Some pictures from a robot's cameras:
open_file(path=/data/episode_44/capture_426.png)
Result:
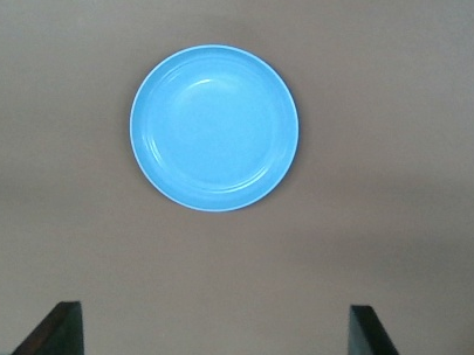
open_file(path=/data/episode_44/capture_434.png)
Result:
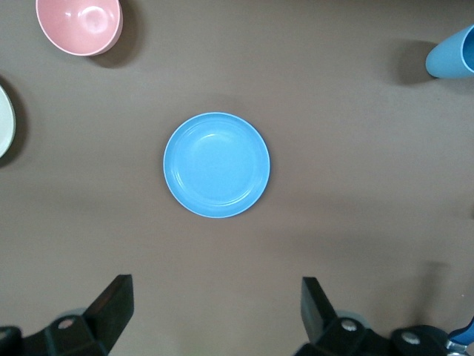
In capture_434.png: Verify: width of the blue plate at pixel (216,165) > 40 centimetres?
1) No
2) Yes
1
